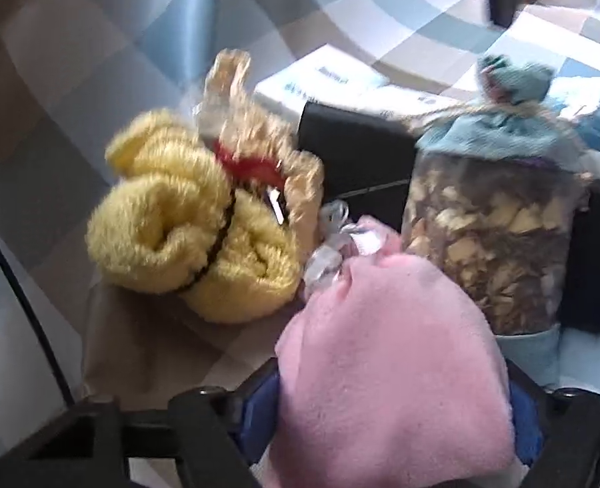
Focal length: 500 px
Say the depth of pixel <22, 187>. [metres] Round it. 0.23 m.
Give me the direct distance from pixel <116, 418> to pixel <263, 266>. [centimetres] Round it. 12 cm.
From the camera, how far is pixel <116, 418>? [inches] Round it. 3 in.
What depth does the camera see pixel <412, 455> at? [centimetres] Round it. 11 cm.
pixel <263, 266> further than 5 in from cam Yes.
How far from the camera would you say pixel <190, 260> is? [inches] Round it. 7 in.
